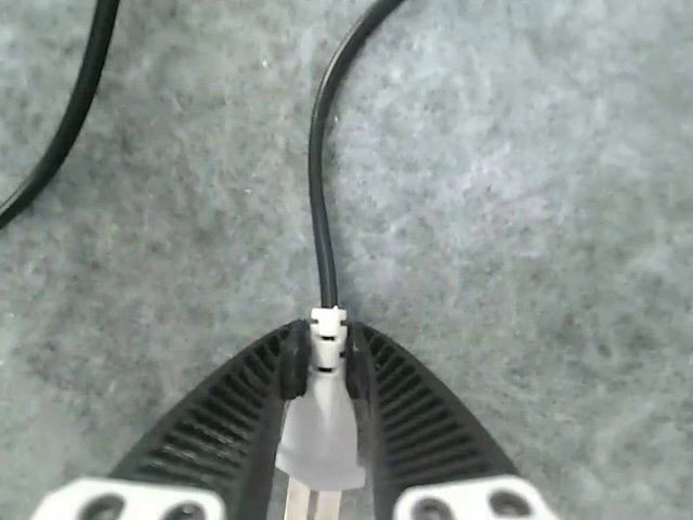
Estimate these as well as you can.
Looking at this photo, is pixel column 562, row 432 or pixel column 225, row 414 farther from where the picture was taken?

Pixel column 562, row 432.

Pixel column 497, row 261 — depth? Give it in mm.

Approximately 116 millimetres.

Let me know the depth of pixel column 601, row 407. Give it in mm.

Approximately 114 millimetres.

Distance of pixel column 484, row 79 from the lens? Give it in mm.

Approximately 115 millimetres.

Give the depth of pixel column 506, row 176 relative to the camera. Give it in mm.

Approximately 115 millimetres.

